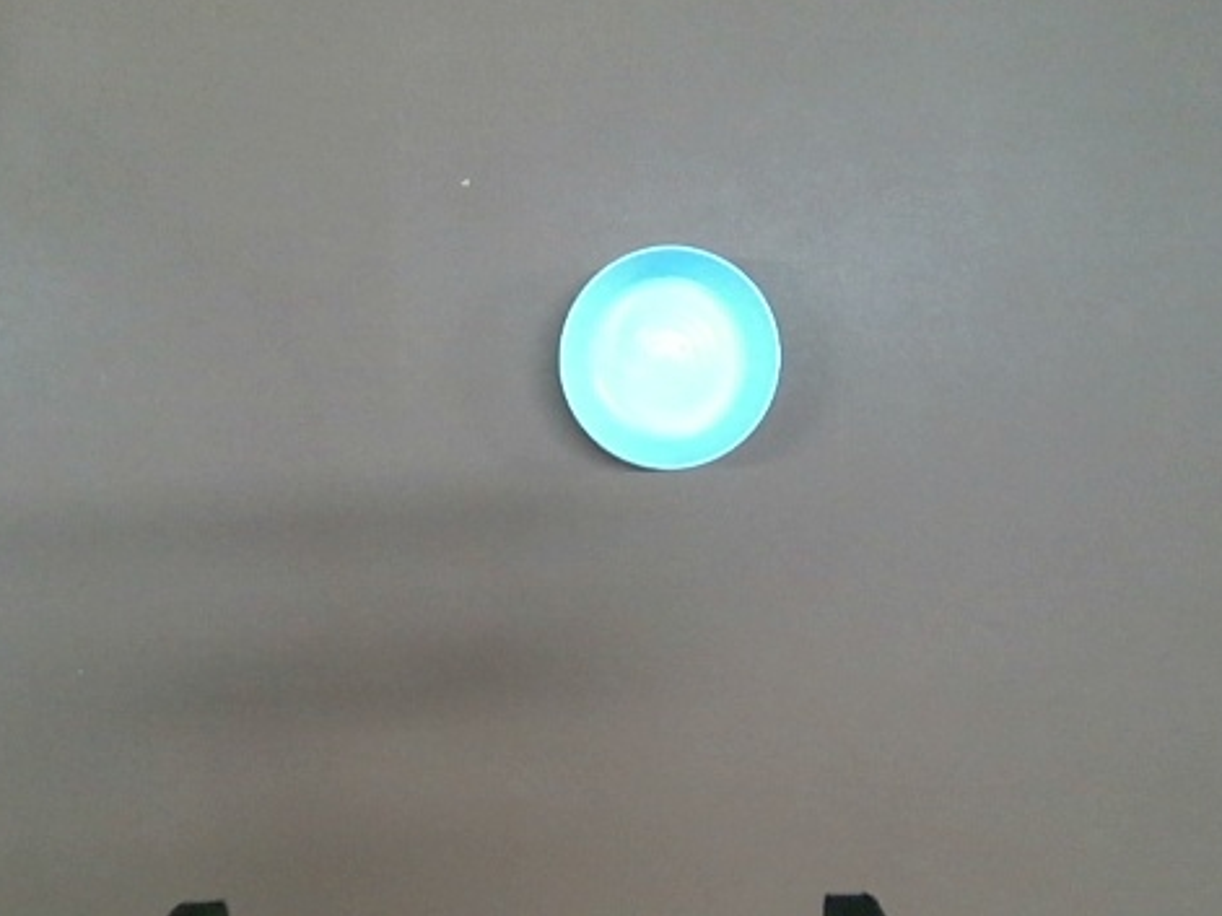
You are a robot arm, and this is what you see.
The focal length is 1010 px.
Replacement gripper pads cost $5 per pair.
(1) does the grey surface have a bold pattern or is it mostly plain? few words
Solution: Mostly plain, no bold pattern
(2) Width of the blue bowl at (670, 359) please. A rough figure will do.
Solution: approximately 125 millimeters
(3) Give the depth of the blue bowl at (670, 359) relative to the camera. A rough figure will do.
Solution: approximately 577 millimeters
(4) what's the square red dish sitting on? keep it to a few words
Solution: It's round and light blue, on a grey surface
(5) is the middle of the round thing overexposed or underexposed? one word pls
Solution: Overexposed
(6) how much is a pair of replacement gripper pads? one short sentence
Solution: A pair of replacement gripper pads costs $5.
